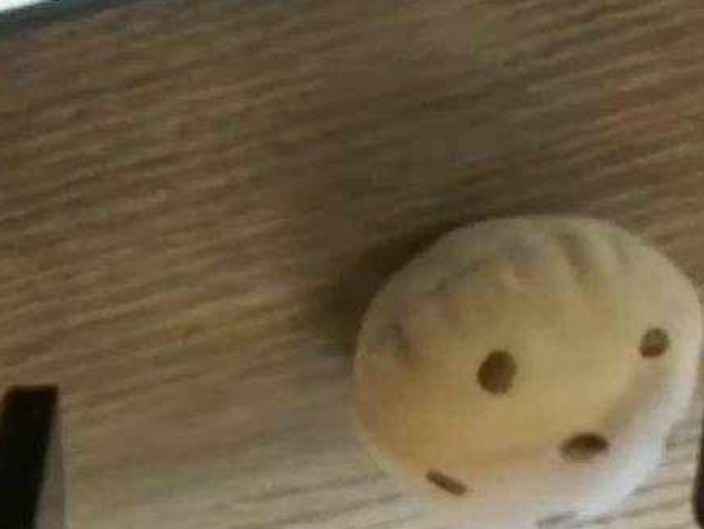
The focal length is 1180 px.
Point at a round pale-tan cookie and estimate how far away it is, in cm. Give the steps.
Pixel: (528, 360)
Edge pixels: (354, 370), (698, 370)
Size in the image = 698 − 354 = 344 px
Physical size ≈ 4.8 cm
Depth = focal length × physical size ÷ size in the image = 1180 × 4.8 ÷ 344 = 16.5 cm
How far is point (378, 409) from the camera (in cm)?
17.1
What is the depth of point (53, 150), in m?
0.175
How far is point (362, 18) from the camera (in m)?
0.172
